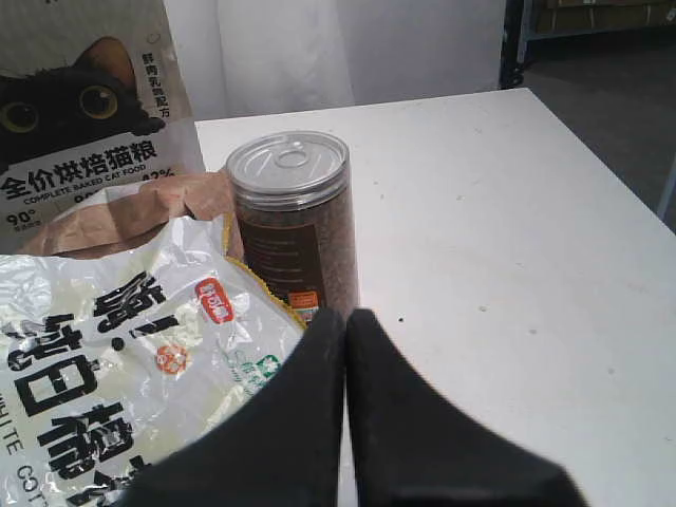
Measured from the camera, the closer of the spot at pixel 473,326 and the spot at pixel 284,249 is the spot at pixel 284,249.
Measured from the camera, the closer of the can at 294,210 and the spot at pixel 210,78 is the can at 294,210.
The distance between the camera and the spot at pixel 45,54 comes out to 29.6 cm.
From the viewpoint of this photo, the spot at pixel 154,225 is 30.8 cm away.
By my estimate, the spot at pixel 571,16 is 277.7 cm from the camera.
The spot at pixel 477,300 is at a depth of 38.9 cm.
